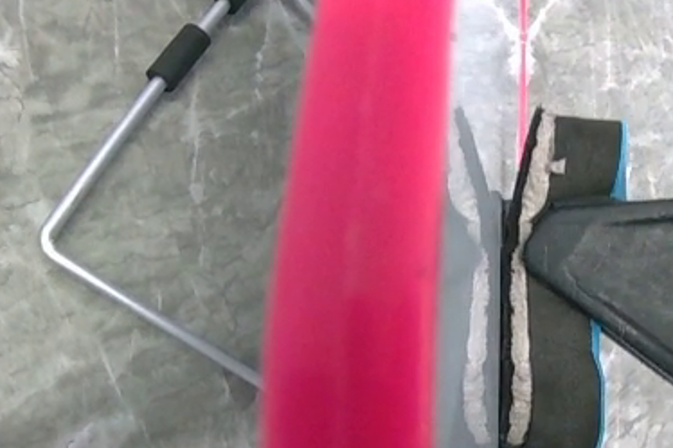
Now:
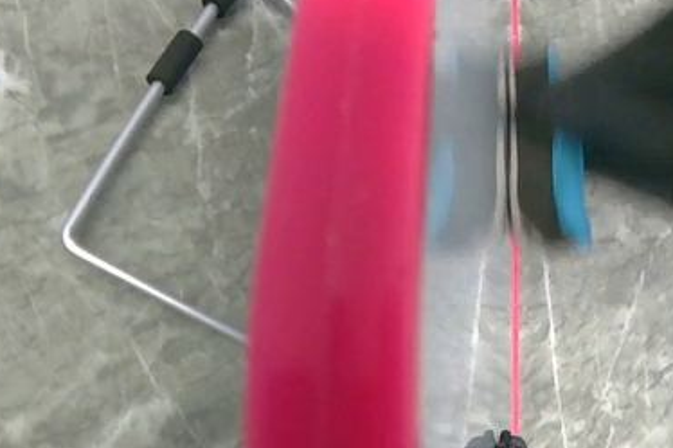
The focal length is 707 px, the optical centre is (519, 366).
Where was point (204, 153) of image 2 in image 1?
[200, 153]
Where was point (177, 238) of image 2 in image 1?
[161, 241]
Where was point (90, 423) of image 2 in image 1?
[44, 435]
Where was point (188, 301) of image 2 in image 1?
[165, 310]
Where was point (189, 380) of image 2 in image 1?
[158, 396]
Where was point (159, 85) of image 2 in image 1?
[160, 81]
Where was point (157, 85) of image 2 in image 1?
[158, 81]
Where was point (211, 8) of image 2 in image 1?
[223, 2]
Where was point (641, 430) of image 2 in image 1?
out of view
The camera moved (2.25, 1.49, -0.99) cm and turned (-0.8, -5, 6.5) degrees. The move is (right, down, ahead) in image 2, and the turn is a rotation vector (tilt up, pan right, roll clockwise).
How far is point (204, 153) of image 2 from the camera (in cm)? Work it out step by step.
Match in image 1: (200, 153)
Lens distortion: small
Corrected for the turn = (200, 153) rotated by (0.8, 5, -6.5) degrees = (249, 183)
Shift in x = 249 - 204 = 45 px
Pixels from centre = 249 - 519 = -270 px
Depth = (focal length * move right - pixels from centre * move ahead) / shift = (707 * 2.25 - (-270) * (-0.99)) / 45 = (1590.75 - 267.3) / 45 = 1323.45 / 45 = 29.4 cm
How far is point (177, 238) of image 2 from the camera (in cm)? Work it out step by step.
Match in image 1: (161, 241)
Lens distortion: small
Corrected for the turn = (161, 241) rotated by (0.8, 5, -6.5) degrees = (223, 272)
Shift in x = 223 - 177 = 46 px
Pixels from centre = 223 - 519 = -296 px
Depth = (focal length * move right - pixels from centre * move ahead) / shift = (707 * 2.25 - (-296) * (-0.99)) / 46 = (1590.75 - 293.04) / 46 = 1297.71 / 46 = 28.2 cm
